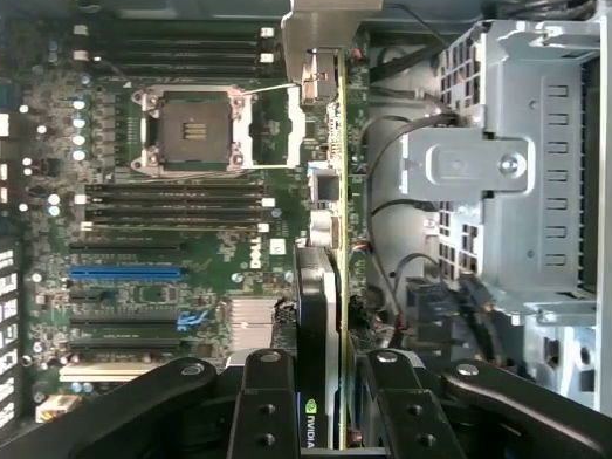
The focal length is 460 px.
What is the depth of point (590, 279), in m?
0.304
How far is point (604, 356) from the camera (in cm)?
24.3
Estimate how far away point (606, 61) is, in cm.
24.0
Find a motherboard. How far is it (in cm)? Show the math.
Location: (177, 176)
Edges: (15, 220), (363, 220)
Size in the image = 363 - 15 = 348 px
Real size ≈ 28.6 cm
Distance = focal length * real size / size in the image = 460 * 28.6 / 348 = 37.8 cm
